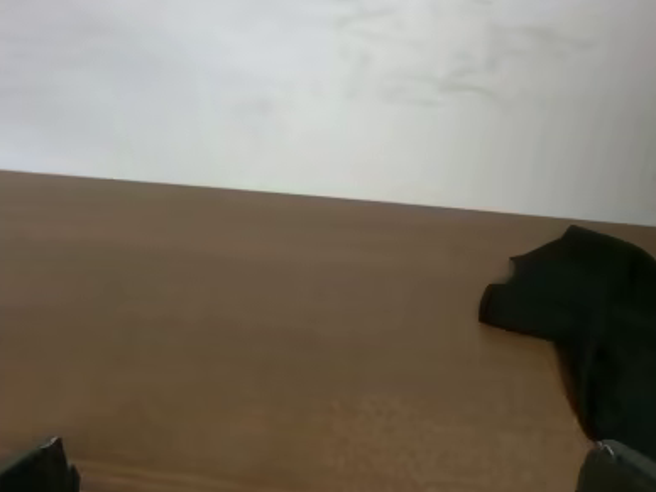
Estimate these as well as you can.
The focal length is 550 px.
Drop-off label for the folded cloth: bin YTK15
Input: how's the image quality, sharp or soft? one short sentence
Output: The image is soft and a bit blurry, with little fine detail.
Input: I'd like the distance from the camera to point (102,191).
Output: It's about 59.2 cm away.
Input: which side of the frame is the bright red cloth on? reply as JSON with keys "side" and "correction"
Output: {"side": "right", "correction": "the cloth is black, not bright red"}
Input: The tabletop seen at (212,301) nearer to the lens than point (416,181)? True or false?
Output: True
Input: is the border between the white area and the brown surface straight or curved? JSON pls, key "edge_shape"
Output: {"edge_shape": "straight"}
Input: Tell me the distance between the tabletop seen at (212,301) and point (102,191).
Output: About 24.9 cm, straight-line.
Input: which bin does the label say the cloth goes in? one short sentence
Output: The cloth goes in bin YTK15.
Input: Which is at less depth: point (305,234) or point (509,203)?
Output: Point (305,234), it seems.
